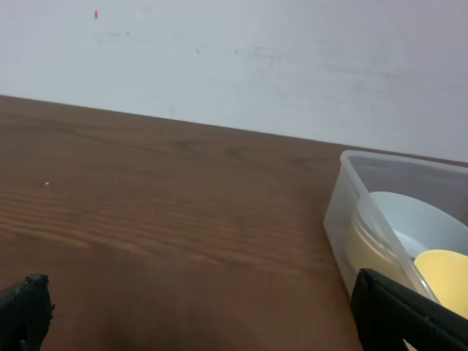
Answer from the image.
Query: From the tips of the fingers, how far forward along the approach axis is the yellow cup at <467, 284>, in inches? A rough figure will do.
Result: 4
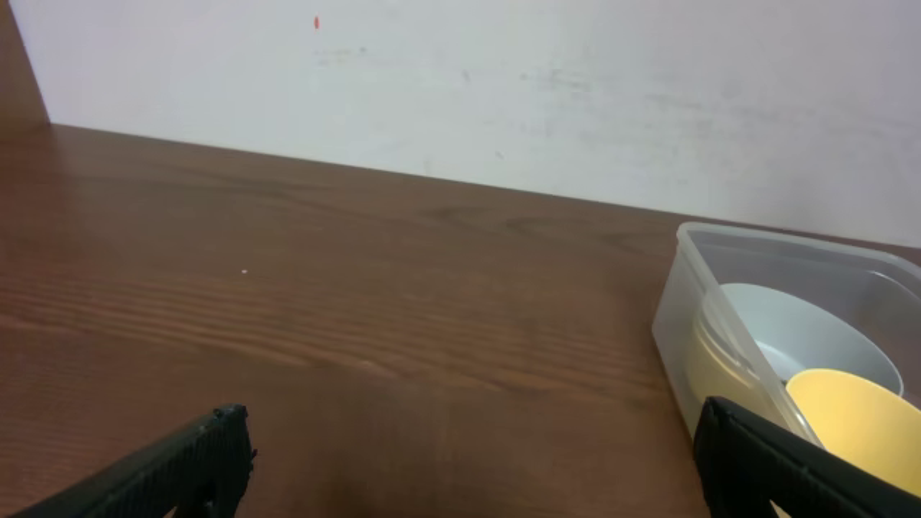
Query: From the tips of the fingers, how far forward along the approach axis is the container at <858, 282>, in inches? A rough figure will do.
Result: 10
